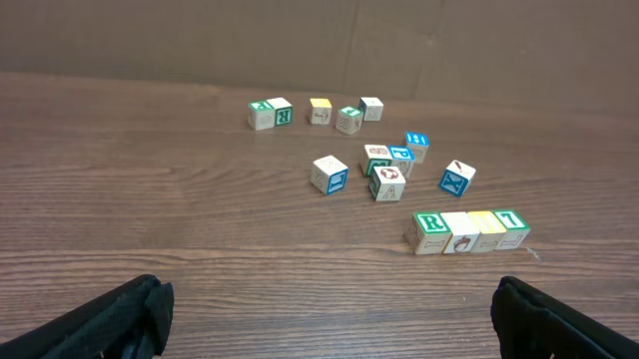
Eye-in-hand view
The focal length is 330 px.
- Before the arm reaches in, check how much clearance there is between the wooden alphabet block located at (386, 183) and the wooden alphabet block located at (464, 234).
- Approx. 55 mm.
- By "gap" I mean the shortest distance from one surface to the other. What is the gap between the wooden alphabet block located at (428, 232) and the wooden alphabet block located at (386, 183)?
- Approx. 51 mm.
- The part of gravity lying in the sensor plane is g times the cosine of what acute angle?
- Approx. 37 deg.
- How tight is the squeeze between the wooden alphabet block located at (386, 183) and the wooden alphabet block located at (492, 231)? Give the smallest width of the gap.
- Approx. 72 mm.
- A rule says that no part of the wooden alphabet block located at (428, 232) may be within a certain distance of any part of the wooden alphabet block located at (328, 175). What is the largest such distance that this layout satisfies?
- Approx. 91 mm.
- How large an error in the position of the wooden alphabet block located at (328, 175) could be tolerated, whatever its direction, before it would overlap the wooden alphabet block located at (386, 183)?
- Approx. 28 mm.
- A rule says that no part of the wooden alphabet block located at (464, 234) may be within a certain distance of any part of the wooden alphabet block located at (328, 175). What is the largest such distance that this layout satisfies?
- Approx. 110 mm.
